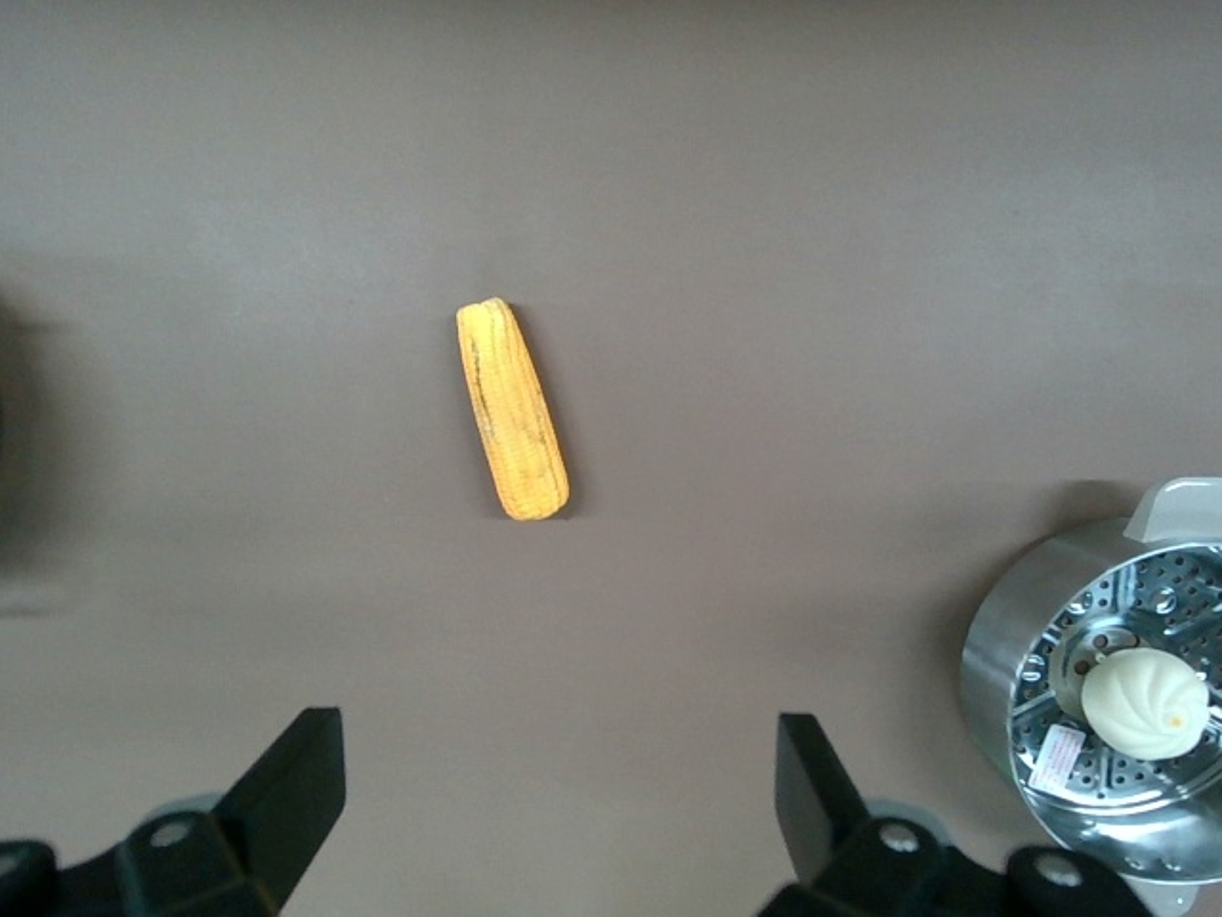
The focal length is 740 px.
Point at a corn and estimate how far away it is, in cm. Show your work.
Position in the image: (503, 381)
Edge pixels: (480, 304), (542, 518)
Apparent size = √((542 - 480)² + (518 - 304)²) = 223 px
Actual size ≈ 15.2 cm
Distance from the camera = focal length · actual size / apparent size = 740 · 15.2 / 223 = 50.4 cm
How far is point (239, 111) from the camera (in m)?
0.519
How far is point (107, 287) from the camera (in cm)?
54.1
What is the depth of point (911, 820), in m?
0.108
